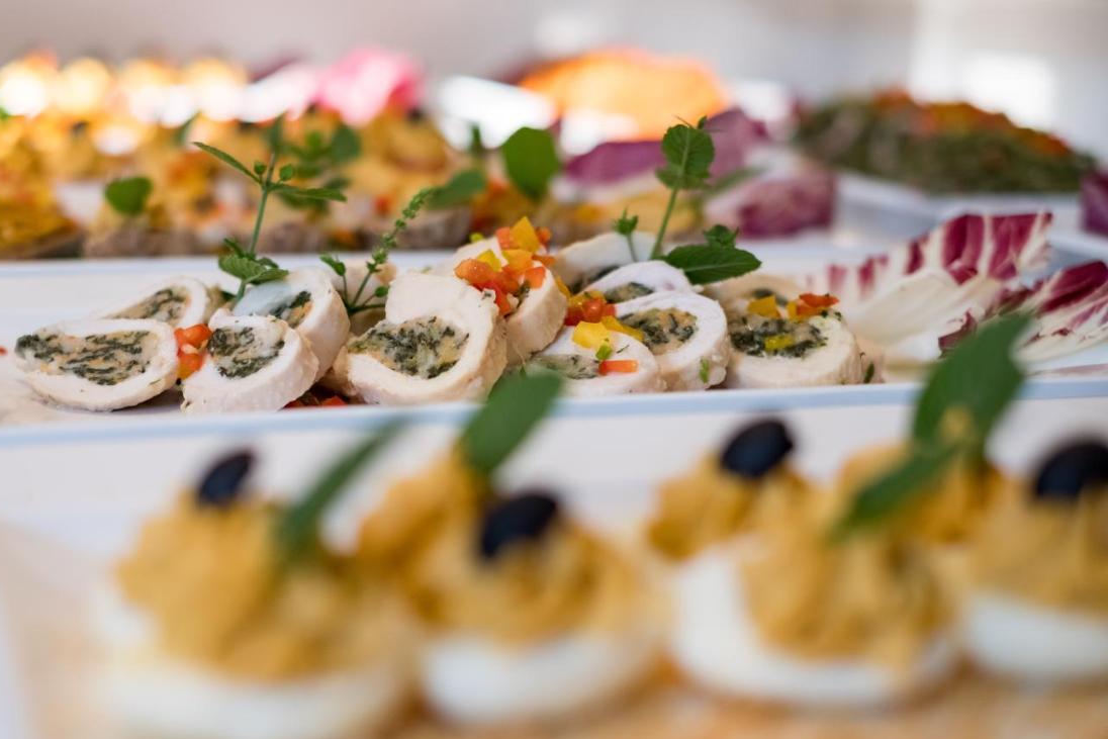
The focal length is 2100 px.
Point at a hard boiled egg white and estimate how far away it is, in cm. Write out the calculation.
Position in the image: (766, 667)
Opposite edges: (673, 613), (930, 687)
Span in pixels = sqrt((930 - 673)^2 + (687 - 613)^2) = 267 px
Actual span ≈ 4.7 cm
Distance from the camera = focal length * actual span / span in pixels = 2100 * 4.7 / 267 = 37.0 cm
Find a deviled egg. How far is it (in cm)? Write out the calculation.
Position in the image: (248, 633)
Opposite edges: (118, 568), (397, 709)
Span in pixels = sqrt((397 - 118)^2 + (709 - 568)^2) = 313 px
Actual span ≈ 5.2 cm
Distance from the camera = focal length * actual span / span in pixels = 2100 * 5.2 / 313 = 34.9 cm
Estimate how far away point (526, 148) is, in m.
0.82
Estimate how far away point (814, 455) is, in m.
0.48
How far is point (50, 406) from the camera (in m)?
0.59
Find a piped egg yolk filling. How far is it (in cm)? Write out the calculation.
Position in the image: (252, 595)
Opposite edges: (122, 559), (391, 642)
Span in pixels = sqrt((391 - 122)^2 + (642 - 559)^2) = 282 px
Actual span ≈ 4.7 cm
Distance from the camera = focal length * actual span / span in pixels = 2100 * 4.7 / 282 = 35.0 cm
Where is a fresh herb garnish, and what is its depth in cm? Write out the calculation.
Position in the image: (945, 421)
Opposite edges: (839, 538), (1028, 317)
Span in pixels = sqrt((1028 - 839)^2 + (538 - 317)^2) = 291 px
Actual span ≈ 5.3 cm
Distance from the camera = focal length * actual span / span in pixels = 2100 * 5.3 / 291 = 38.2 cm
